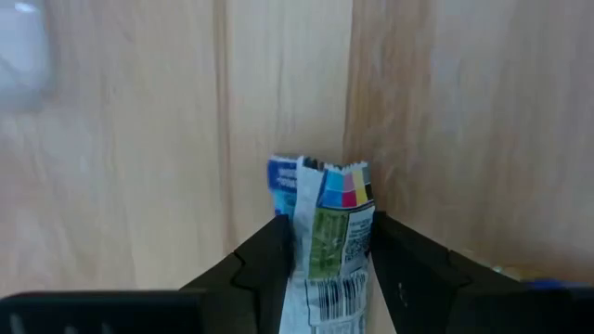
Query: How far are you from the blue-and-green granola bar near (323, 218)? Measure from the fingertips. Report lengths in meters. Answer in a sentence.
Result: The blue-and-green granola bar near (323, 218) is located 0.015 m from the end effector's fingertips.
